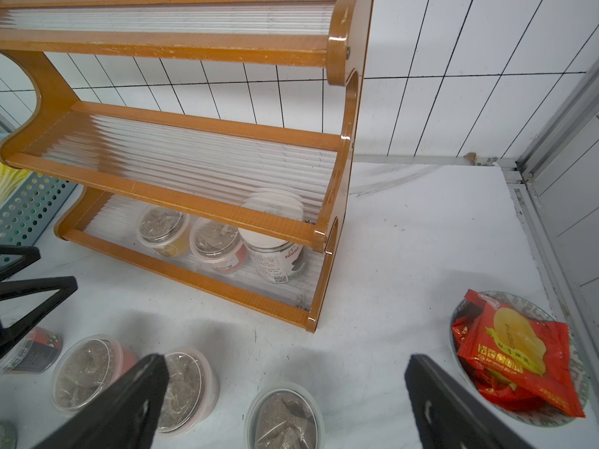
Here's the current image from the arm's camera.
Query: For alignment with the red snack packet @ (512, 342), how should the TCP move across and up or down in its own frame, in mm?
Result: 226 millimetres right, 123 millimetres down.
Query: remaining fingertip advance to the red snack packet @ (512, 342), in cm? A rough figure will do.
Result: 12 centimetres.
